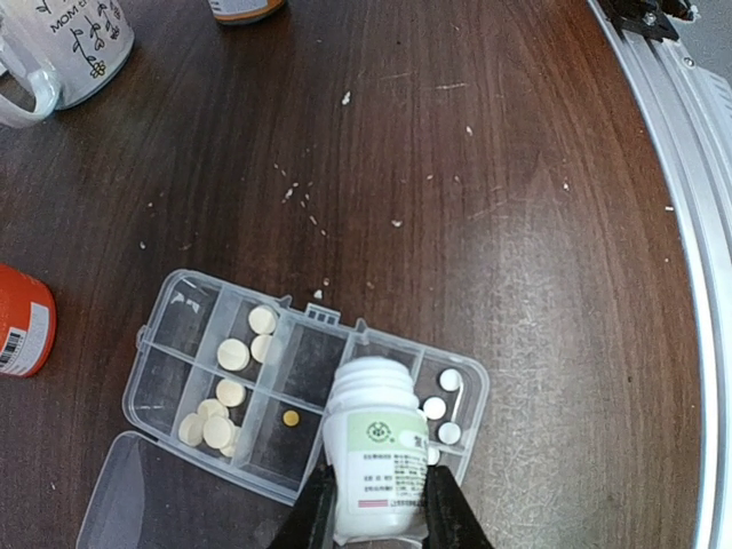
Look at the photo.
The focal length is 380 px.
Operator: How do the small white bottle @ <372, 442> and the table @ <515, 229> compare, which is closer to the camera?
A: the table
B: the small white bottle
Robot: B
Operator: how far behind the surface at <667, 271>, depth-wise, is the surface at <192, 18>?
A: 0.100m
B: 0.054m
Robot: B
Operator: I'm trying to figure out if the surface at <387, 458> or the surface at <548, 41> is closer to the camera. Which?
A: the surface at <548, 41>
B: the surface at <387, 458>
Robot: B
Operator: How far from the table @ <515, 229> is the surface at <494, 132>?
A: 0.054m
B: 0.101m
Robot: A
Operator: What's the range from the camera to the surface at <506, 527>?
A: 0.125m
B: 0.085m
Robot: A
